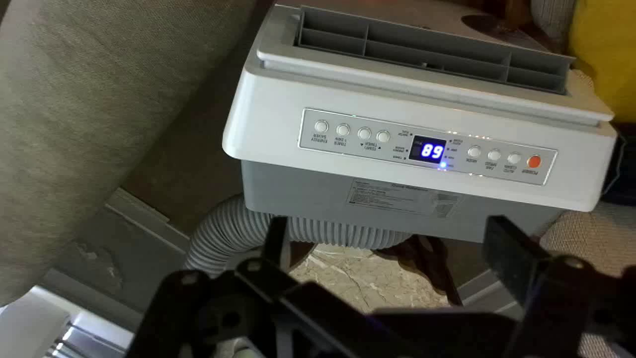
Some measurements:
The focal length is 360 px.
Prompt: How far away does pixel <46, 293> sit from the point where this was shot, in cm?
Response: 113.1 cm

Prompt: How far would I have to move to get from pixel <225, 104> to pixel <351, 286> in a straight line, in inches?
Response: 30.1 in

